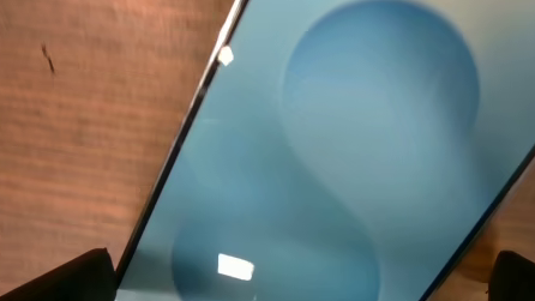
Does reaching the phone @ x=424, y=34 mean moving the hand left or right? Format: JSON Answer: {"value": "right"}
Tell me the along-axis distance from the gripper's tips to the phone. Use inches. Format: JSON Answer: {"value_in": 0.6}
